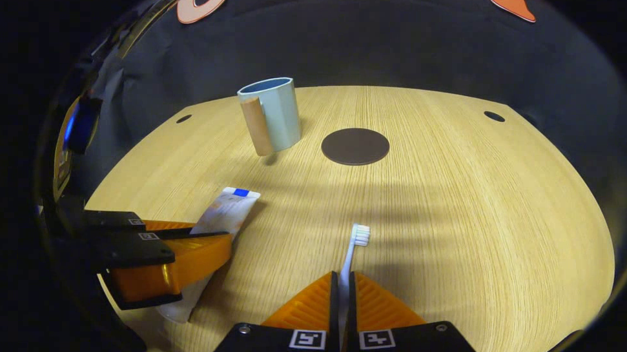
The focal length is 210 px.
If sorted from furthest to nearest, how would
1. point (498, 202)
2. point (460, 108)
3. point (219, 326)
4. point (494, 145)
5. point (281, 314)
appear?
point (460, 108)
point (494, 145)
point (498, 202)
point (219, 326)
point (281, 314)

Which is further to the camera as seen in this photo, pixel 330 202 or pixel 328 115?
pixel 328 115

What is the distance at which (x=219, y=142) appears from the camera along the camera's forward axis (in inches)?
13.06

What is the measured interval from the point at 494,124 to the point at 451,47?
0.229 m

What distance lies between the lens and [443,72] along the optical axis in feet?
1.189

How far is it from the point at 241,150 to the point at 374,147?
0.621 ft

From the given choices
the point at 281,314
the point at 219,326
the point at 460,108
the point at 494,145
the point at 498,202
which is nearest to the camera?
the point at 281,314

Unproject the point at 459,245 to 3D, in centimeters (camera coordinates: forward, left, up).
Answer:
(13.1, -12.0, -6.5)

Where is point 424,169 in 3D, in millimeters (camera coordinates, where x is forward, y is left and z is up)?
(207, -123, 9)

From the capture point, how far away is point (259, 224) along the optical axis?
0.186 meters

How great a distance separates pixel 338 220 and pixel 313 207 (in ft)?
0.093

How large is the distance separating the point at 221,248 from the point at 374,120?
0.942ft

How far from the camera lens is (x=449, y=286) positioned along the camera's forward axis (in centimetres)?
10.7

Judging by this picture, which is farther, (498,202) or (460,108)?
(460,108)

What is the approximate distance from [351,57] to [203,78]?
46.8 cm

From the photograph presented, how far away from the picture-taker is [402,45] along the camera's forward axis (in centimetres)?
34.8

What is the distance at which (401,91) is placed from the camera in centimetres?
40.8

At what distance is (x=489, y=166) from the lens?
19.4cm

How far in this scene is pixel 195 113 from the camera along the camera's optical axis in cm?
52.8

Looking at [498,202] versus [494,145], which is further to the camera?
[494,145]

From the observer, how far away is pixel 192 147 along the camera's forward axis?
0.344m

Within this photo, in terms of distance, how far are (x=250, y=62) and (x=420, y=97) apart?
455 millimetres

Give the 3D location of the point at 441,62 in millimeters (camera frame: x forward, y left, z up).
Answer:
(343, -282, 313)
